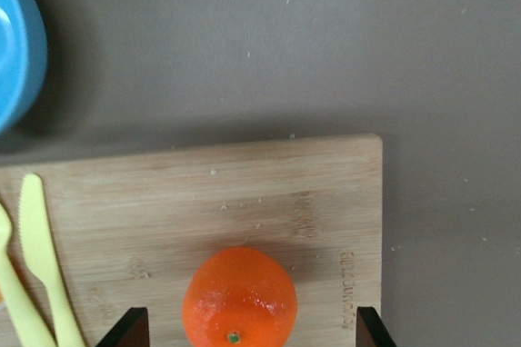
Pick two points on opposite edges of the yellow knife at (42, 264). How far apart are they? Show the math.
Real size ≈ 2.0 cm
Opposite edges: (29, 268), (57, 261)
Size in the image = √((57 − 29)² + (268 − 261)²) = 29 px
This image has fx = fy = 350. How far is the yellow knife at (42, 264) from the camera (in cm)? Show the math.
Depth = focal length × real size / size in the image = 350 × 2.0 / 29 = 24.1 cm
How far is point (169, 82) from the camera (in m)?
0.232
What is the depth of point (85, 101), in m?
0.232
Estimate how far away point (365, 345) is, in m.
0.133
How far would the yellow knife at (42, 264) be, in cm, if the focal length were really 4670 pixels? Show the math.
Depth = focal length × real size / size in the image = 4670 × 2.0 / 29 = 322.1 cm
